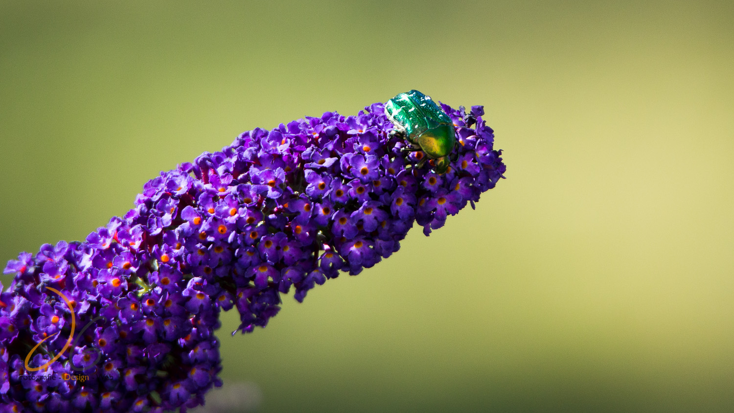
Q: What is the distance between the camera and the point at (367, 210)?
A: approx. 0.156 meters
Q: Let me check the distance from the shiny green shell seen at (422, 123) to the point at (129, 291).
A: approx. 0.069 meters
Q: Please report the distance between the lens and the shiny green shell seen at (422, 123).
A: approx. 0.158 meters
